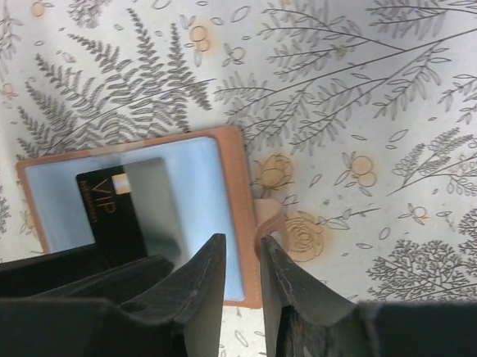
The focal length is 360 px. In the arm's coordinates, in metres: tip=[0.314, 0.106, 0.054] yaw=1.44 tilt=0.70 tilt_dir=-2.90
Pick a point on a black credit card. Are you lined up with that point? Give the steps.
Black credit card: pixel (104, 183)
Going straight down, the gripper lands at: (270, 213)
Offset right in the image ≈ -0.096 m
Offset up in the image ≈ 0.016 m
Image right, in the arm's axes = (cos(yaw), sin(yaw)) = (cos(1.44), sin(1.44)) = (0.130, 0.991)
Image up, in the arm's axes = (-sin(yaw), cos(yaw)) = (-0.991, 0.130)
Move = offset right × image right + offset up × image up = -0.096 × (0.130, 0.991) + 0.016 × (-0.991, 0.130) = (-0.028, -0.093) m
Target = tip + move = (0.314, 0.106) + (-0.028, -0.093) = (0.286, 0.013) m
Length of the move = √((-0.028)² + (-0.093)²) = 0.097 m
Lined up (within 0.02 m)? 0.097 ≥ 0.02, so no
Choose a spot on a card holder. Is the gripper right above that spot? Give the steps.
Card holder: pixel (259, 224)
Going straight down, the gripper lands at: (270, 213)
Offset right in the image ≈ -0.006 m
Offset up in the image ≈ -0.006 m
Image right, in the arm's axes = (cos(yaw), sin(yaw)) = (cos(1.44), sin(1.44)) = (0.130, 0.991)
Image up, in the arm's axes = (-sin(yaw), cos(yaw)) = (-0.991, 0.130)
Move = offset right × image right + offset up × image up = -0.006 × (0.130, 0.991) + (-0.006) × (-0.991, 0.130) = (0.005, -0.007) m
Target = tip + move = (0.314, 0.106) + (0.005, -0.007) = (0.319, 0.099) m
Length of the move = √(0.005² + (-0.007)²) = 0.009 m
Lined up (within 0.02 m)? 0.009 < 0.02, so yes
